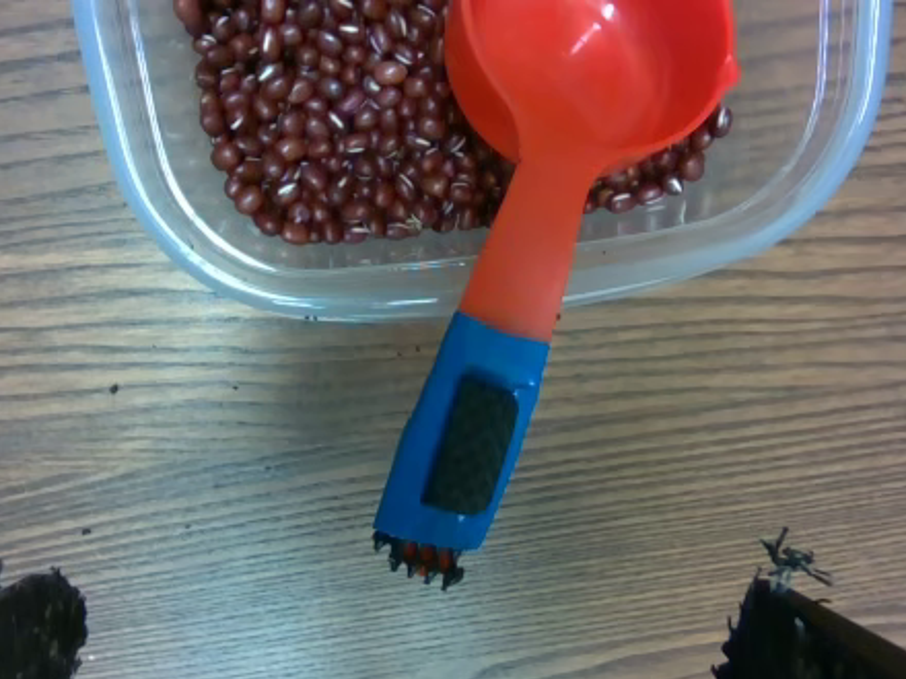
From the tips of the fingers, how far forward along the approach axis is the red plastic scoop at pixel 585,83? A rough figure will do. Tell me briefly.
0.08 m ahead.
Move the end effector until it points at the red plastic scoop at pixel 585,83 — how far in each direction, sideways and vertical? A rough figure will do. Answer in a sentence.
Adjust 0.04 m to the right and 0.07 m up.
